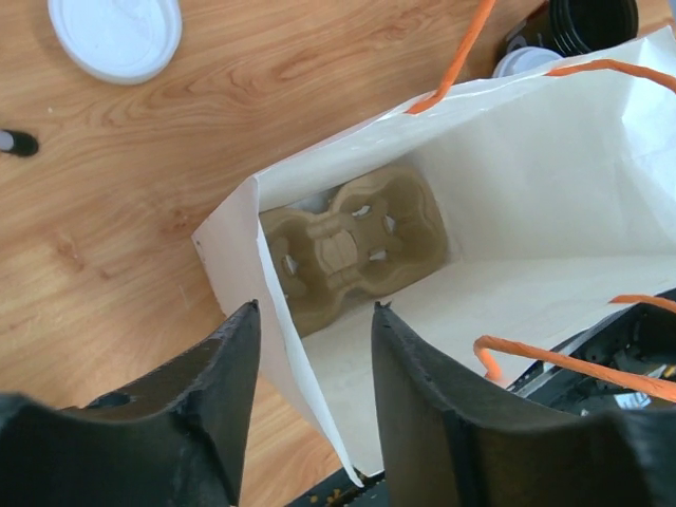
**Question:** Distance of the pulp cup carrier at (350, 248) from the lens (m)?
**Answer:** 0.419 m.

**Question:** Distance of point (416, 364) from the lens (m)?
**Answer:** 0.093 m.

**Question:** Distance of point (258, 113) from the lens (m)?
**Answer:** 0.417 m.

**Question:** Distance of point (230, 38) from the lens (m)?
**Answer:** 0.411 m.

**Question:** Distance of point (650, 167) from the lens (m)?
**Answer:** 0.247 m.

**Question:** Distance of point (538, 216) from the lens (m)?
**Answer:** 0.308 m.

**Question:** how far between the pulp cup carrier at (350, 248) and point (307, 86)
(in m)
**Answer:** 0.161 m.

